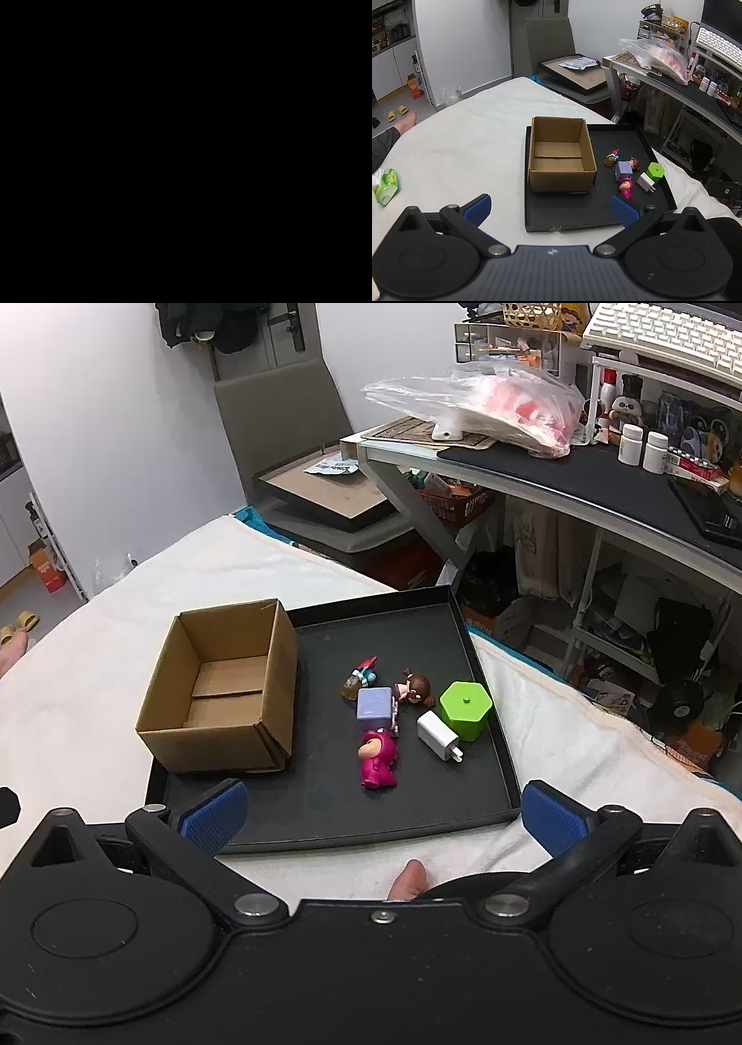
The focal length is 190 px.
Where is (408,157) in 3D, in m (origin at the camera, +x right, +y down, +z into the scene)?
(-0.535, 0.026, 0.509)

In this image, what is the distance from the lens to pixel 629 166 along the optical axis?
18.84 inches

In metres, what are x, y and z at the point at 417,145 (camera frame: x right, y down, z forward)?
(-0.530, -0.021, 0.554)

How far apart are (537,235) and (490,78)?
1.73 m

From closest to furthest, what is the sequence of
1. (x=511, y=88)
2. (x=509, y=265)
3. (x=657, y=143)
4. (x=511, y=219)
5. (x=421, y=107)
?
1. (x=509, y=265)
2. (x=511, y=219)
3. (x=511, y=88)
4. (x=657, y=143)
5. (x=421, y=107)

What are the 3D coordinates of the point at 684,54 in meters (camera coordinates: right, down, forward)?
(0.628, -0.467, 0.650)

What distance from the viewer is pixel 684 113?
68.6 cm

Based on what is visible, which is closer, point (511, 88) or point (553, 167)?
point (553, 167)

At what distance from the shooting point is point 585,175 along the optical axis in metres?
0.40

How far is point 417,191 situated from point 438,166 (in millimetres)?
107

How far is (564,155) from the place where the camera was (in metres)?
0.54

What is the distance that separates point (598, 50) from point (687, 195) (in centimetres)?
99.1

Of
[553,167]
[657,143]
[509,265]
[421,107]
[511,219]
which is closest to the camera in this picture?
[509,265]

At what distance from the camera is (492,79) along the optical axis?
172.3 cm

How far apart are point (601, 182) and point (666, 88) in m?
0.37

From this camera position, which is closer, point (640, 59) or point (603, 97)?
point (640, 59)

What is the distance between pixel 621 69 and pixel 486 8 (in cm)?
145.0

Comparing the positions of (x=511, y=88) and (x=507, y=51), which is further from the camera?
(x=507, y=51)

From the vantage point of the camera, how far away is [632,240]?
6.3 centimetres

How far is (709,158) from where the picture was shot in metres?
0.70

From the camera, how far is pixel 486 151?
1.800 feet

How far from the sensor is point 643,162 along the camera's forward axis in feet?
1.78

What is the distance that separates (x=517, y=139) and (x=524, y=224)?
0.950ft
